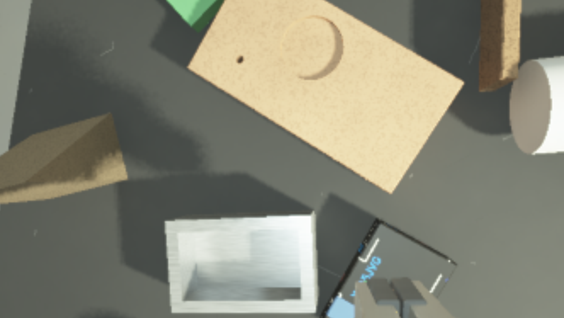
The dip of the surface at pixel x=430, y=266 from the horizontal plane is 0°.
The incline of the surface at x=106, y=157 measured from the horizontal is 90°.
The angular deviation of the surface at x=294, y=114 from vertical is 90°.
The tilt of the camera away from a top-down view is 9°.
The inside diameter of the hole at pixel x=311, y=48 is 0.03 metres.
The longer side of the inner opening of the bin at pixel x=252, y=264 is 0.06 metres.
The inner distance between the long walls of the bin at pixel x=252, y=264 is 0.04 metres.
